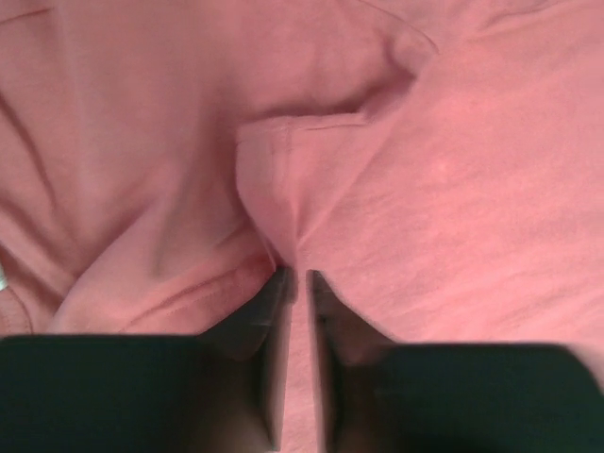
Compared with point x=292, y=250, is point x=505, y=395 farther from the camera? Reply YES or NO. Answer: NO.
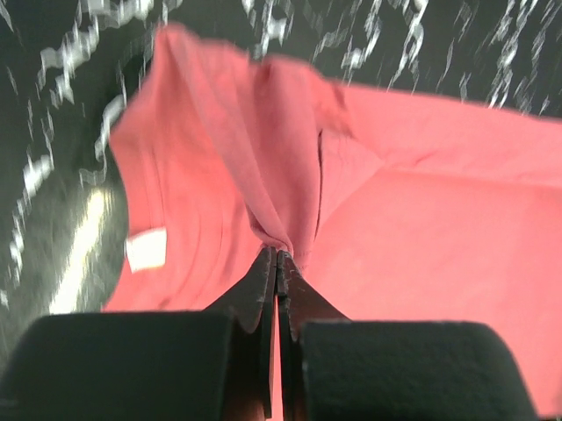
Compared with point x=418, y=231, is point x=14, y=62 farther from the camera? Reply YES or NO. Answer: NO.
